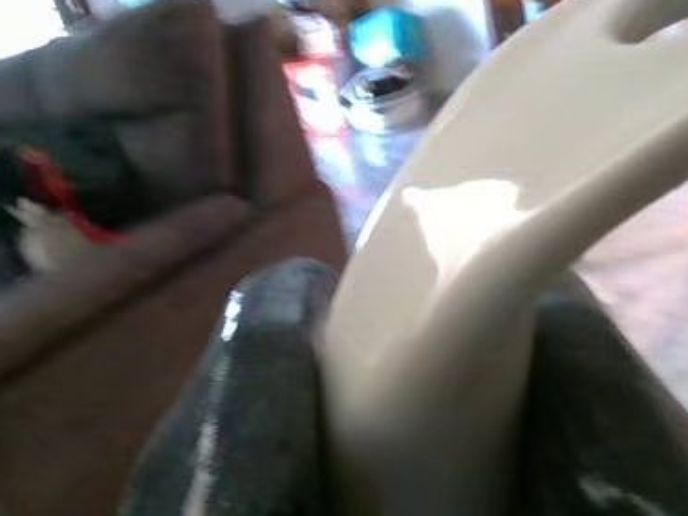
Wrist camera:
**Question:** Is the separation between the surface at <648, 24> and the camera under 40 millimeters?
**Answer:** no

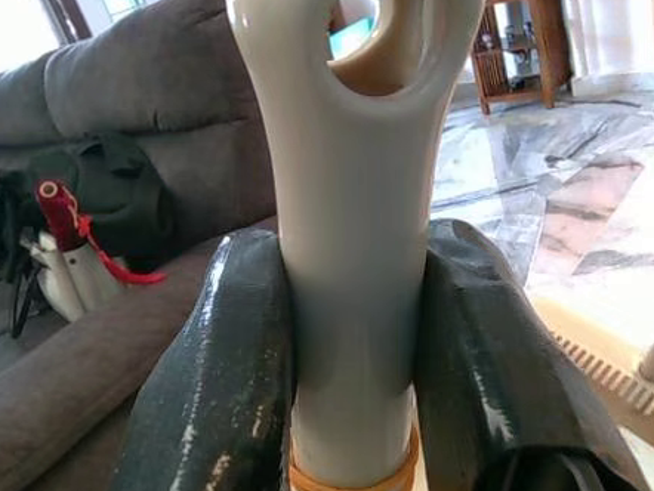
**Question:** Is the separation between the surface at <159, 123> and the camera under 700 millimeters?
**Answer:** no

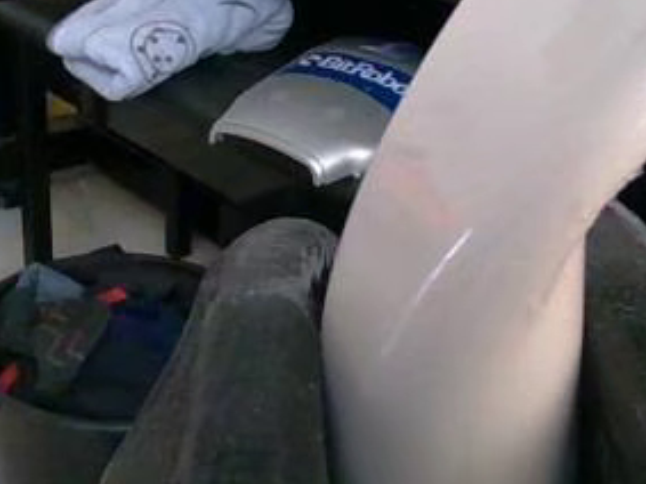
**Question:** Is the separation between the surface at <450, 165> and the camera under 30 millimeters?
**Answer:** no

